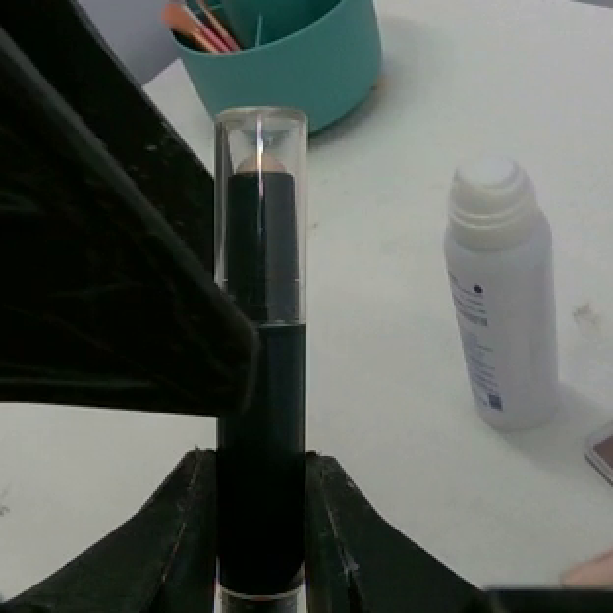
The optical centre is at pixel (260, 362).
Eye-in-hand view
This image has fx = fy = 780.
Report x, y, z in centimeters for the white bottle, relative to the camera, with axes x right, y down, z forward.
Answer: (9.8, -2.6, 31.6)
